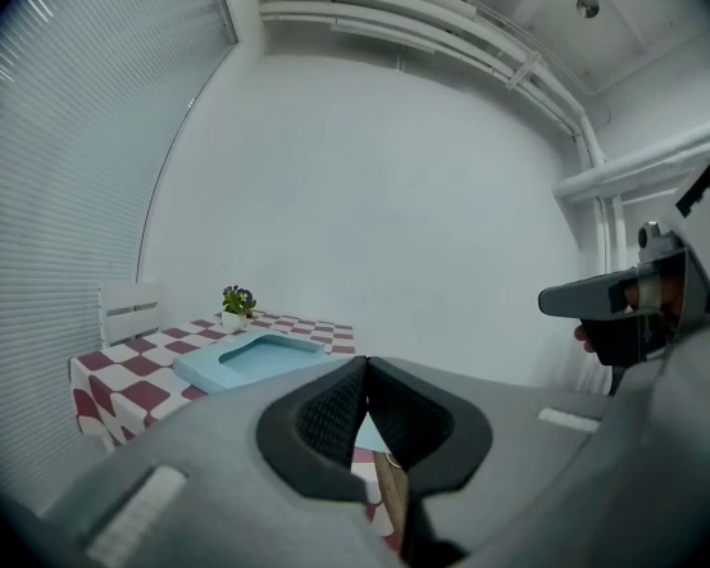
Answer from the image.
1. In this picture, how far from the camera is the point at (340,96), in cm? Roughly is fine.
The point at (340,96) sits about 91 cm away.
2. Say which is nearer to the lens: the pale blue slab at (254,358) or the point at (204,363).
Closer: the point at (204,363)
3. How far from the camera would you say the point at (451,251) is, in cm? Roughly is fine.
It's 103 cm away.
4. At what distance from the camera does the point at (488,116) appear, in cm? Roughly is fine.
100 cm or so.
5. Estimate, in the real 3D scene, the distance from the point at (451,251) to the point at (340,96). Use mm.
Roughly 1226 mm.
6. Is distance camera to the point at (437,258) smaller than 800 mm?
Nope
